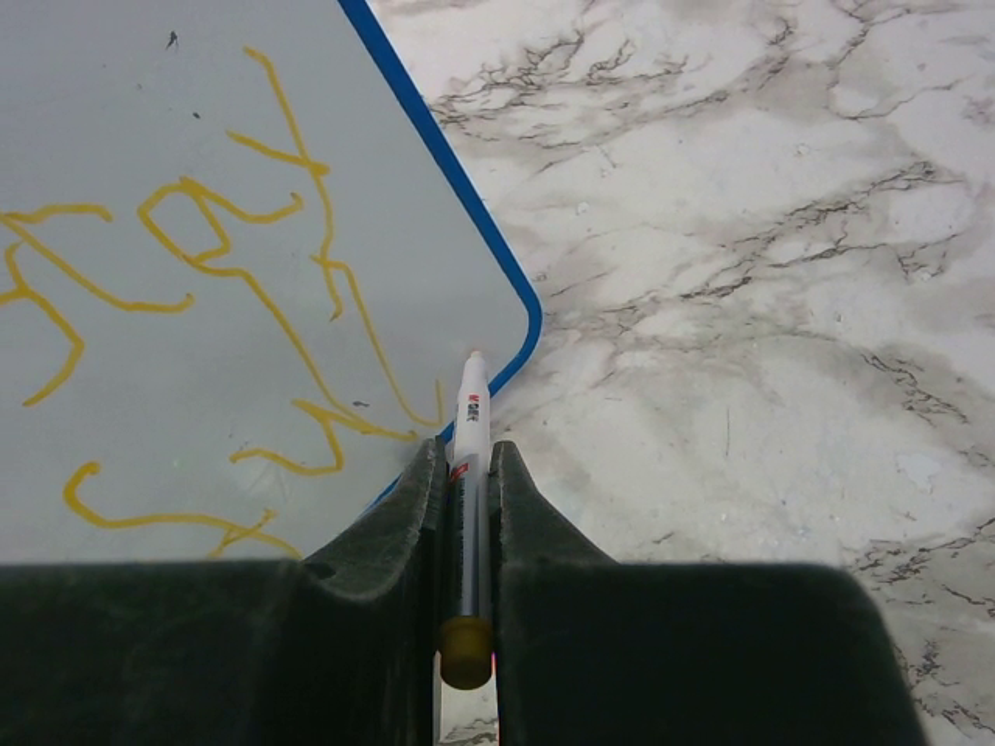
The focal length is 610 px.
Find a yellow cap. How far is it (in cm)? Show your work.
Position in the image: (468, 636)
Endpoints: (466, 617), (466, 689)
Size in pixels = 689 - 617 = 72 px
Real size: about 1.0 cm
Depth = focal length * real size / size in pixels = 610 * 1.0 / 72 = 8.5 cm
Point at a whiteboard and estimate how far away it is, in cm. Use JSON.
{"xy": [257, 271], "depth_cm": 15.7}
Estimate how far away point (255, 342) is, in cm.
16.6
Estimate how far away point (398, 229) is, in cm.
17.7
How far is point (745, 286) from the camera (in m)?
0.256
